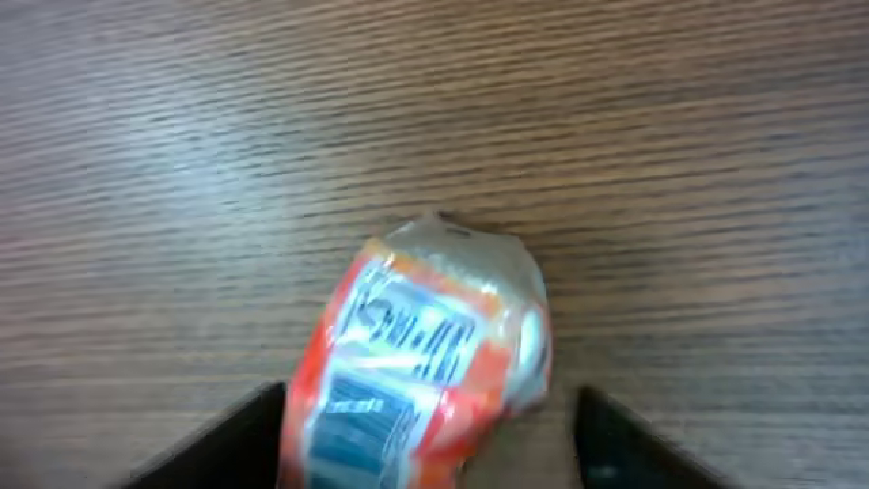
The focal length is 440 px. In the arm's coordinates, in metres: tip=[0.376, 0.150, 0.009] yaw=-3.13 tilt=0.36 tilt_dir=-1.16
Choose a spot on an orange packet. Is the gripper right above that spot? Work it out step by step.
Orange packet: pixel (427, 348)
Going straight down, the gripper lands at: (440, 371)
Gap right in the picture ≈ 0.004 m
Gap up in the picture ≈ 0.024 m
Picture right, in the arm's axes = (cos(yaw), sin(yaw)) = (cos(-3.13), sin(-3.13)) = (-1.000, -0.012)
Picture up, in the arm's axes = (-sin(yaw), cos(yaw)) = (0.012, -1.000)
Move = gap right · picture right + gap up · picture up = 0.004 · (-1.000, -0.012) + 0.024 · (0.012, -1.000) = (-0.004, -0.024) m
New position = tip + move = (0.376, 0.150) + (-0.004, -0.024) = (0.372, 0.126) m
Length of the move = √((-0.004)² + (-0.024)²) = 0.024 m
Lined up (within 0.02 m)? 0.024 ≥ 0.02, so no
